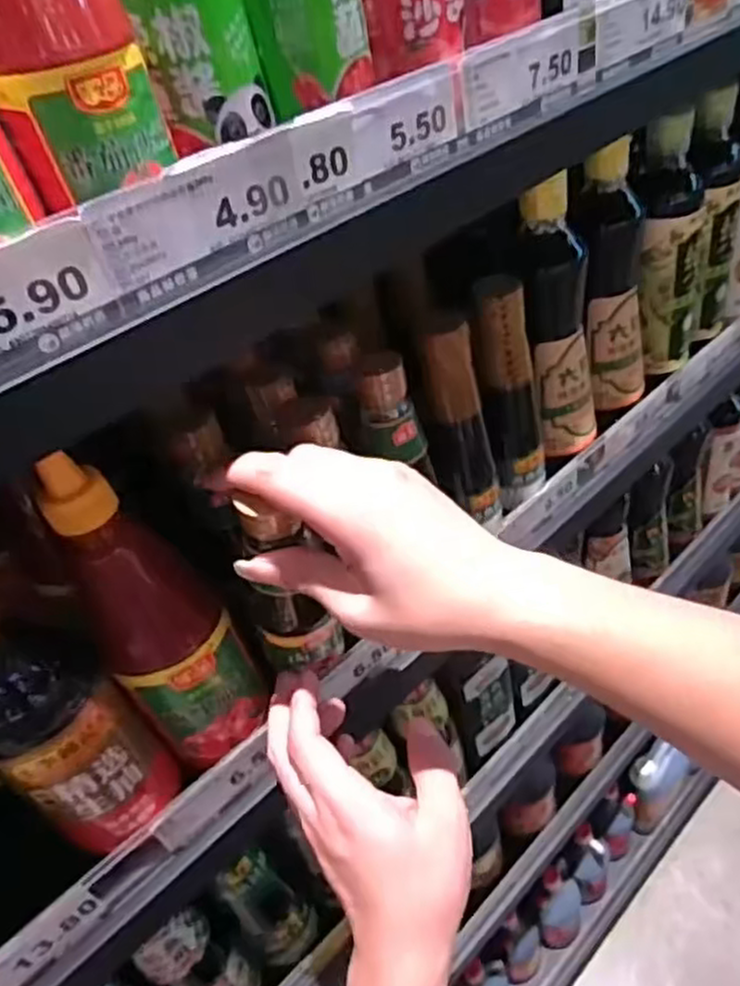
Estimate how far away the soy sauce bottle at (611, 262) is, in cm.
57.5
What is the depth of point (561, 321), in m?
0.511
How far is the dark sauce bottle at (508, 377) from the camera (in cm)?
52.7
